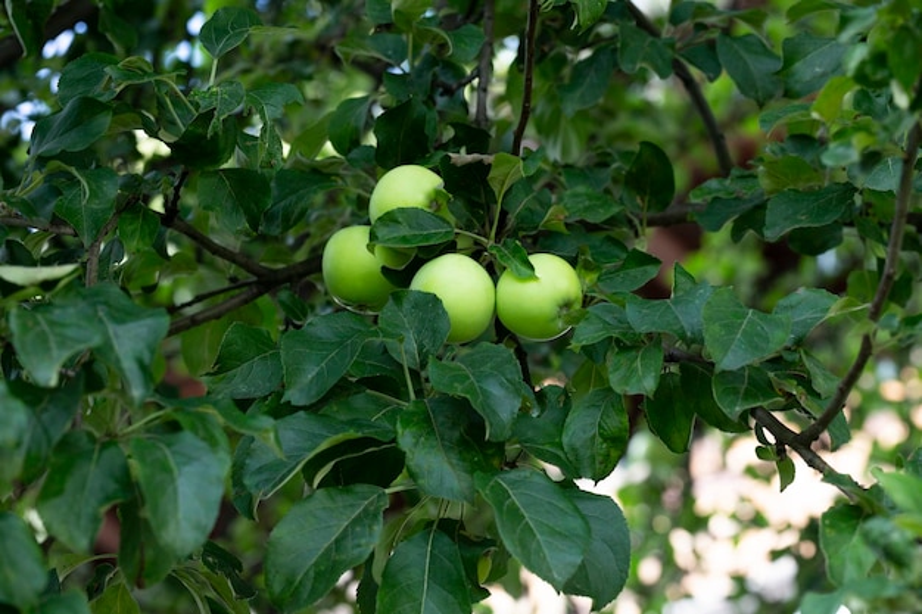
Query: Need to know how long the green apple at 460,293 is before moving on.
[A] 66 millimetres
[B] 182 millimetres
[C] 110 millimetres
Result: [A] 66 millimetres
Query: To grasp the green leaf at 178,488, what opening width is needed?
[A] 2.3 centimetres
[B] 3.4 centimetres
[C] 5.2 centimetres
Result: [C] 5.2 centimetres
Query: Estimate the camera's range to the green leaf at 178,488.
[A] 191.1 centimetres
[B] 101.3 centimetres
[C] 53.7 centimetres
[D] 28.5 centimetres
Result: [B] 101.3 centimetres
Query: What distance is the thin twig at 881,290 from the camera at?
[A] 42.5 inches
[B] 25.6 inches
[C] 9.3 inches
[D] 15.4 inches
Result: [A] 42.5 inches
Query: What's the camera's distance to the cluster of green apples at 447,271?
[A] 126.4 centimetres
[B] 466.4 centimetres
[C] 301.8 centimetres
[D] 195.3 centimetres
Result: [A] 126.4 centimetres
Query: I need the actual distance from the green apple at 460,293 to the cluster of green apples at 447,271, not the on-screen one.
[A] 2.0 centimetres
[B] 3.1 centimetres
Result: [A] 2.0 centimetres
